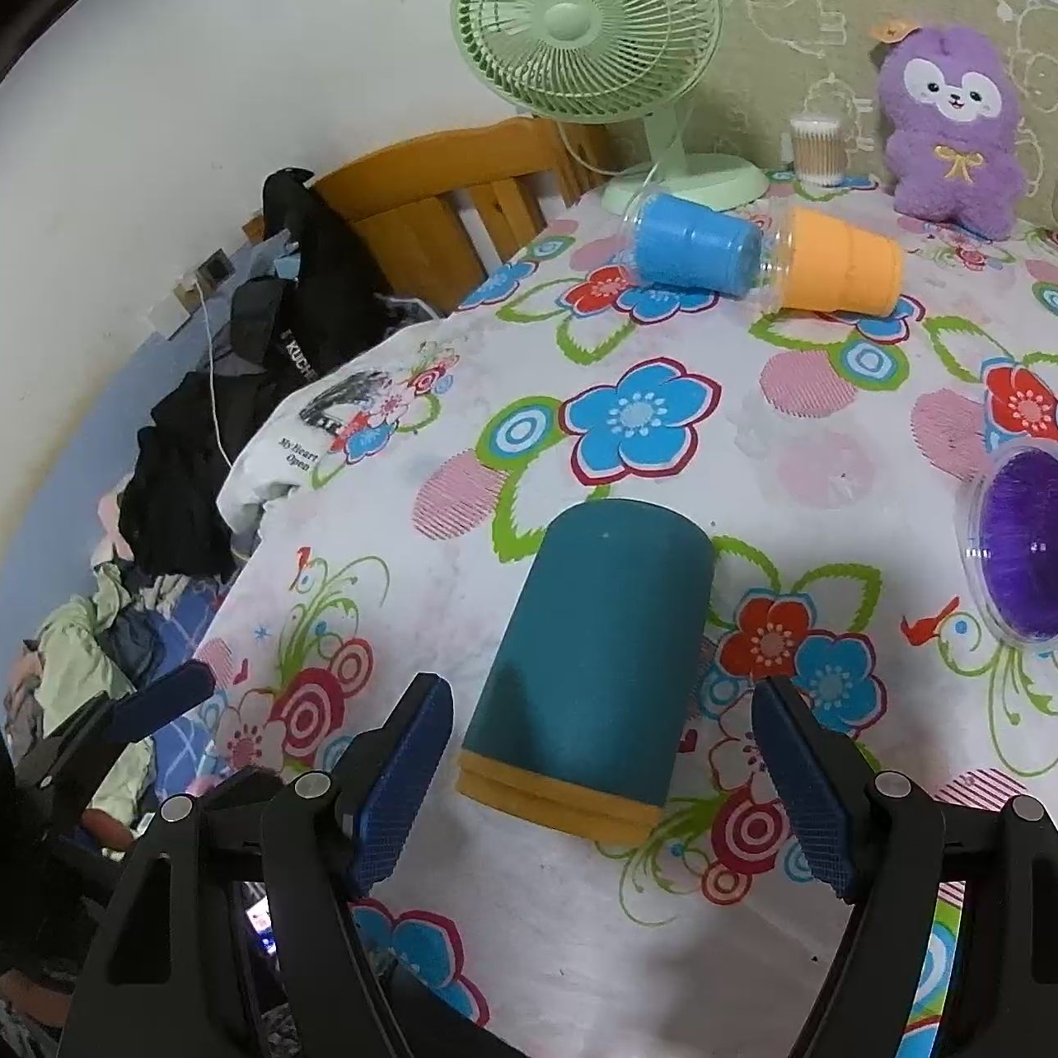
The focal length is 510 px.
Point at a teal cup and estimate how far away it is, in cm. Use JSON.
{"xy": [605, 646], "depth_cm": 14.3}
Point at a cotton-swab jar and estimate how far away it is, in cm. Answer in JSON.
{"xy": [818, 148], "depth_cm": 35.4}
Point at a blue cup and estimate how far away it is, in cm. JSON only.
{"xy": [687, 242], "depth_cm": 27.4}
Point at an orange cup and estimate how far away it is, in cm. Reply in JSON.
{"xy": [839, 262], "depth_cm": 22.7}
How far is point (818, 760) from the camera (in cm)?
8.2
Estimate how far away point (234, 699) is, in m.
0.24
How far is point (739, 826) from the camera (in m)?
0.15
